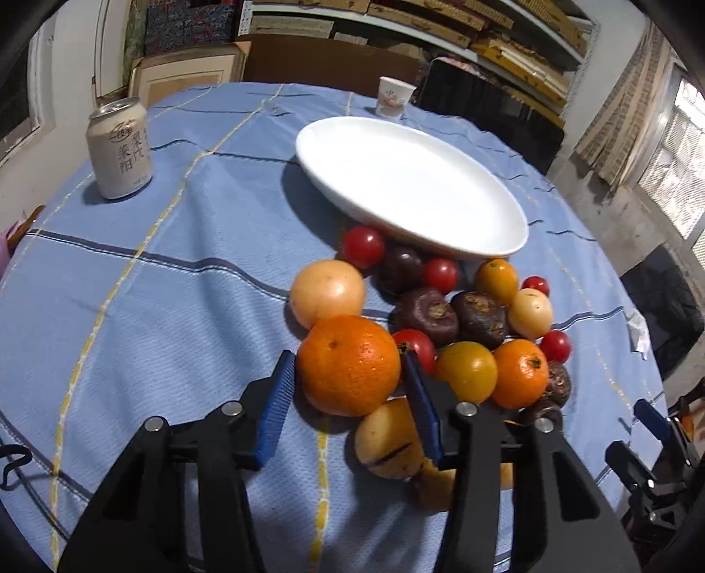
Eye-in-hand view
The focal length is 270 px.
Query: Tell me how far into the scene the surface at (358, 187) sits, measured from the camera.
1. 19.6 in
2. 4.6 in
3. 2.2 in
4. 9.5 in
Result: 4
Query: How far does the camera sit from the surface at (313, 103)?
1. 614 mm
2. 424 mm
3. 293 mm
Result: 2
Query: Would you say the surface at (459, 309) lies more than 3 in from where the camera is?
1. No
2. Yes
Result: 2
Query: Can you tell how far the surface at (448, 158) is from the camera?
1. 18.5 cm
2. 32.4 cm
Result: 2
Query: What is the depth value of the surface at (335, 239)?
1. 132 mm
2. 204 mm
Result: 2
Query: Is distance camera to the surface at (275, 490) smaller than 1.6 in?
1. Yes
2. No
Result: 2
